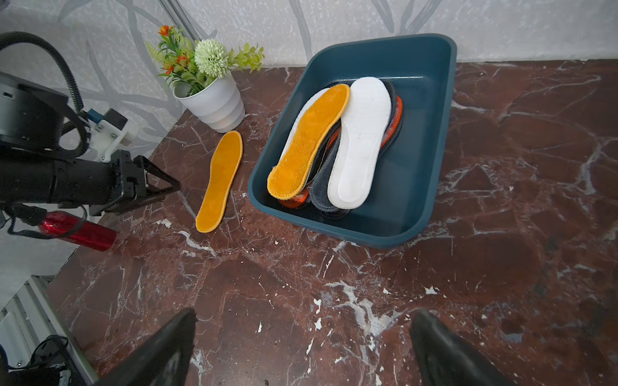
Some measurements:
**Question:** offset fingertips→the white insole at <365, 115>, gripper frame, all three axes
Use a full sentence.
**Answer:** Relative to the jaws and in their own frame, the white insole at <365, 115> is 99 mm to the right, 38 mm up and 301 mm forward.

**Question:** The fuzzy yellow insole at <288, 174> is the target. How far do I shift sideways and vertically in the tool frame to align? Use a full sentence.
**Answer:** It's 22 mm to the left and 34 mm down in the gripper's frame.

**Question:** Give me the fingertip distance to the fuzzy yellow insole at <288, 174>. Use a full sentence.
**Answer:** The fuzzy yellow insole at <288, 174> sits 245 mm from the gripper's fingertips.

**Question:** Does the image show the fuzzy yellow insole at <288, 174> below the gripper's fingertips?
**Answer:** No.

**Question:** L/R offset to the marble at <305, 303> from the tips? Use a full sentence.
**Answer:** The left/right gap between the gripper fingers and the marble at <305, 303> measures 4 mm to the right.

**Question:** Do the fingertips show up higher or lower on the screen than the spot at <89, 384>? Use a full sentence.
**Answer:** The fingertips are higher in the picture.

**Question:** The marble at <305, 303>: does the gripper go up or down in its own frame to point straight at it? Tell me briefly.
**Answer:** Go down.

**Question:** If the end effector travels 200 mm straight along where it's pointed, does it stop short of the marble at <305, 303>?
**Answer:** No.

